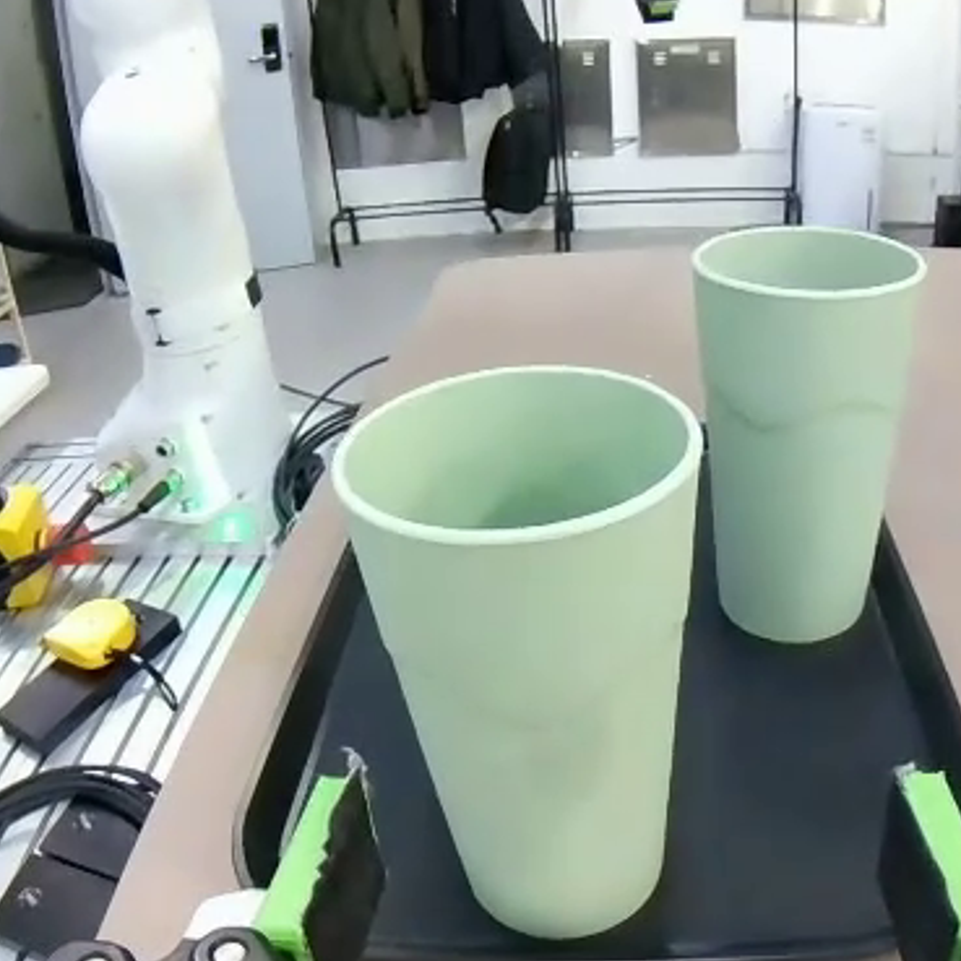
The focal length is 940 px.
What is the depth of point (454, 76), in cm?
336.5
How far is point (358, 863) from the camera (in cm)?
12.9
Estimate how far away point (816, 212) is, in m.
3.809
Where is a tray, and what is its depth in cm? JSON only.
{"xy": [798, 735], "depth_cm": 34.6}
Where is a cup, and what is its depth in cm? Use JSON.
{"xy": [519, 501], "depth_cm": 26.7}
